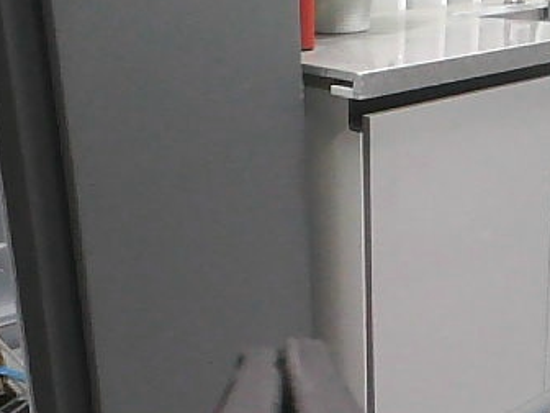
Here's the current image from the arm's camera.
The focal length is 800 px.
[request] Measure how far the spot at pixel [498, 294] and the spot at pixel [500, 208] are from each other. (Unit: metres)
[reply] It comes to 0.177 metres.
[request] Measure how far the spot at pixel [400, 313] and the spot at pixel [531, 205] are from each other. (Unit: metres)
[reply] It comes to 0.411 metres.
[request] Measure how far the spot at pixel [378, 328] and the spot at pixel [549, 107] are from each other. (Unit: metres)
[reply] It comes to 0.589 metres.
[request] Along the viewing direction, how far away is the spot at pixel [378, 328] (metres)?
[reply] Depth: 1.393 metres.
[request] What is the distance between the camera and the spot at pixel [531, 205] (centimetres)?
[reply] About 162.8 centimetres from the camera.
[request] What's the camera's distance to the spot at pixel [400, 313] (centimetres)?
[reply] 142.3 centimetres or so.
